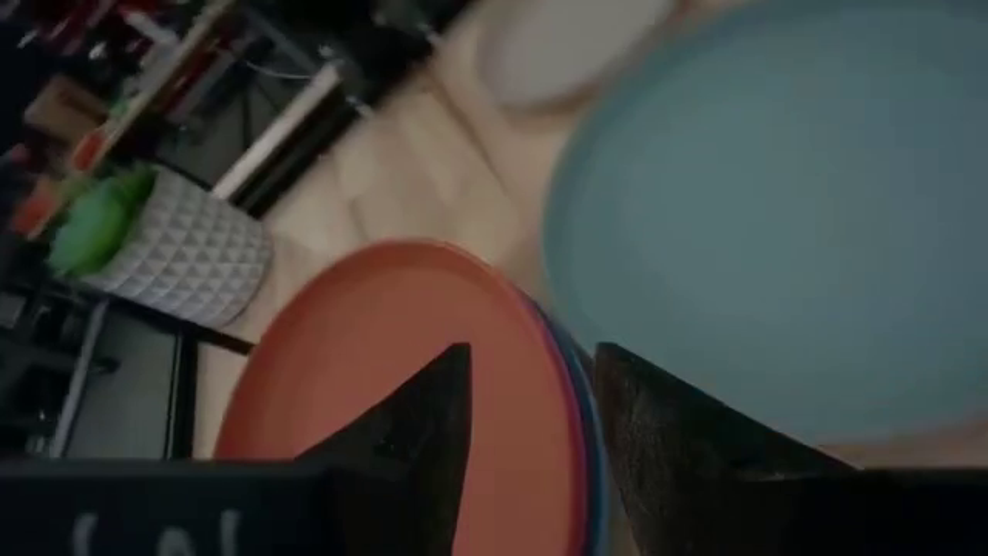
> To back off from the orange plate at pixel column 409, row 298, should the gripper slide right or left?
right
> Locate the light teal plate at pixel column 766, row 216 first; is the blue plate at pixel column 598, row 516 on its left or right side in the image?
left
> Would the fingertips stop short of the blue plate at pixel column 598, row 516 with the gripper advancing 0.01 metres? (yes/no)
yes
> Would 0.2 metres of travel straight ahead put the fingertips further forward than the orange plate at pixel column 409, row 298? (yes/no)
yes
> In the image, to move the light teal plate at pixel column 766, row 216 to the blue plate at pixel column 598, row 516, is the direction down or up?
down
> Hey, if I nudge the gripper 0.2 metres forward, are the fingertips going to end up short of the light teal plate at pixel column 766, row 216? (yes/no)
no
